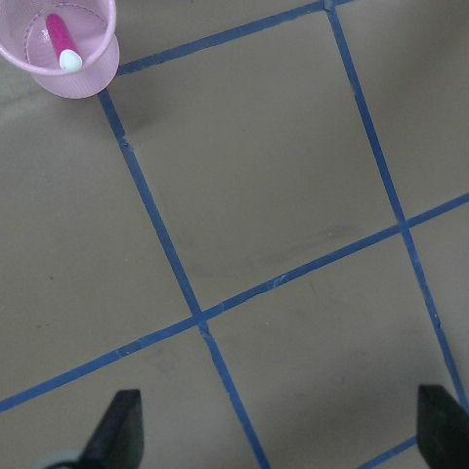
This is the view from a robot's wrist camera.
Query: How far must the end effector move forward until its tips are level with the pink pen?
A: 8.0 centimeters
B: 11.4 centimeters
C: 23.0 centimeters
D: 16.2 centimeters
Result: D: 16.2 centimeters
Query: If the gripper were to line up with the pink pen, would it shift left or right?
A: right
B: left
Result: B: left
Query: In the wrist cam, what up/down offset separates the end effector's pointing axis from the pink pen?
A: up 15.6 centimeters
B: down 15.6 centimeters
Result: A: up 15.6 centimeters
